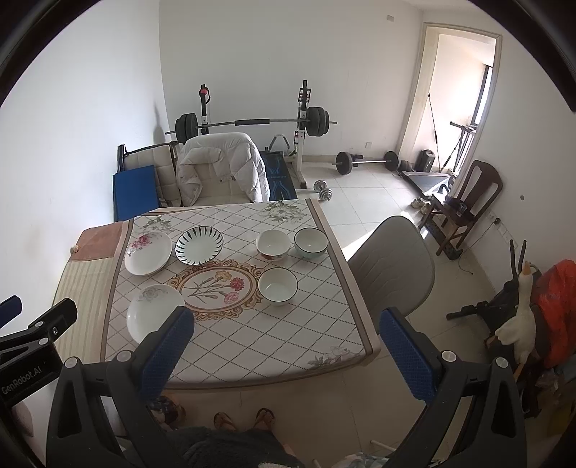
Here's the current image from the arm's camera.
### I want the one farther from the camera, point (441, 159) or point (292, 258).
Point (441, 159)

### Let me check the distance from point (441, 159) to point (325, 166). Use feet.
Approximately 6.5 ft

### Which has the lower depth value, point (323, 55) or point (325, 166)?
Point (323, 55)

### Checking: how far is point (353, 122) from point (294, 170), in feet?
Approximately 3.2 ft

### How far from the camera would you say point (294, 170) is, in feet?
Approximately 7.9 ft

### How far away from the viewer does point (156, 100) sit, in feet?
Approximately 5.1 ft

